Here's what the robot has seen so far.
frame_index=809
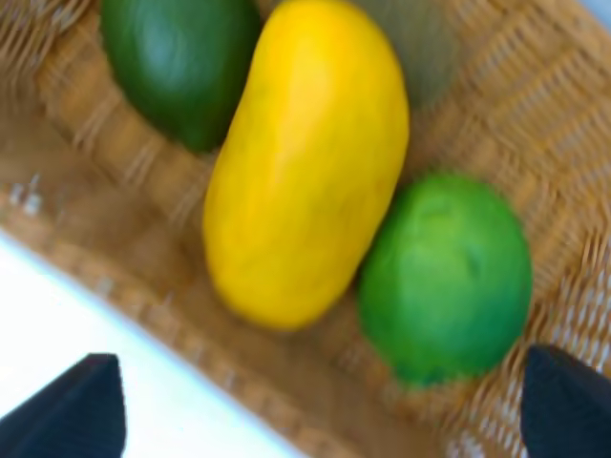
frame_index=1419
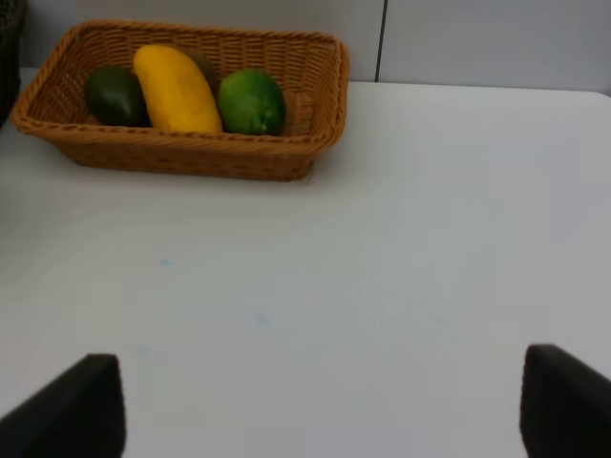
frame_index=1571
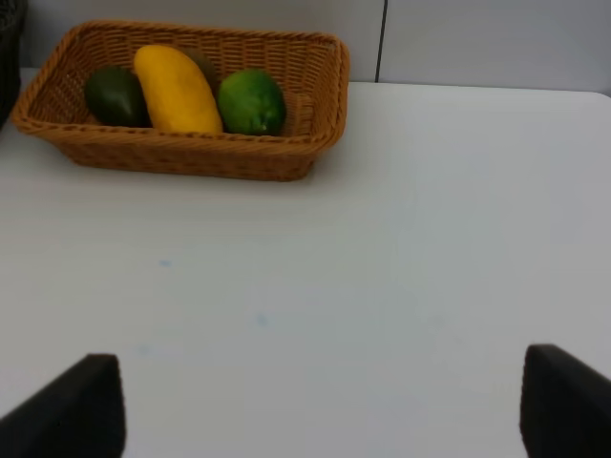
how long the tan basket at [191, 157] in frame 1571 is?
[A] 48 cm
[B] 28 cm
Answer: B
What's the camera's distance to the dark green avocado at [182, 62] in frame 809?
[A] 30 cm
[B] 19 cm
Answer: B
